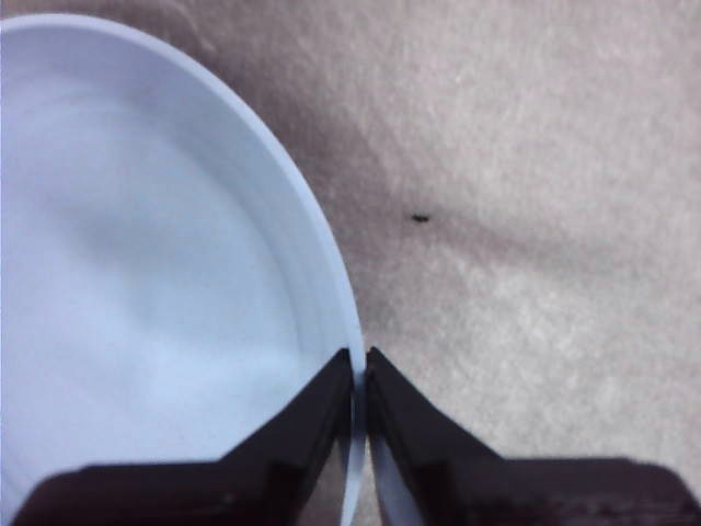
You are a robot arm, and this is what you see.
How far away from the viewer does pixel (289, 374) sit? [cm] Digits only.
15.9

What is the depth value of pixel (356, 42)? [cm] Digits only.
15.8

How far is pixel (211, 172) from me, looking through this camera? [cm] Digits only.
15.0

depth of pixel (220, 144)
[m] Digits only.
0.140

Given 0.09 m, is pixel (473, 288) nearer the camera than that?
no

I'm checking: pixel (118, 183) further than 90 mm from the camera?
yes

